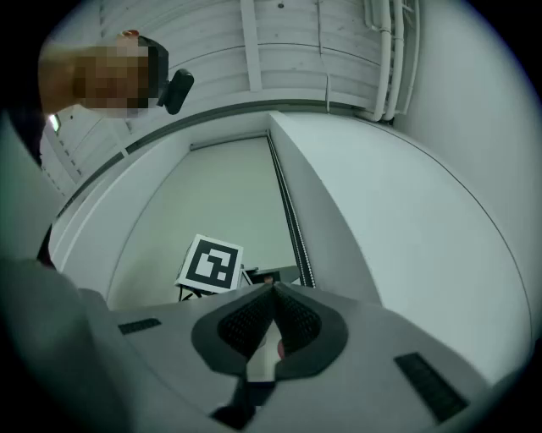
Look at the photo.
The real-world distance between point column 338, row 158 and point column 331, row 241 is approximately 7.8 inches.
The camera's distance to point column 307, row 268 comes out to 12.9 inches.
The straight-line distance between point column 254, row 138 and point column 166, row 142 is 29.4 inches.
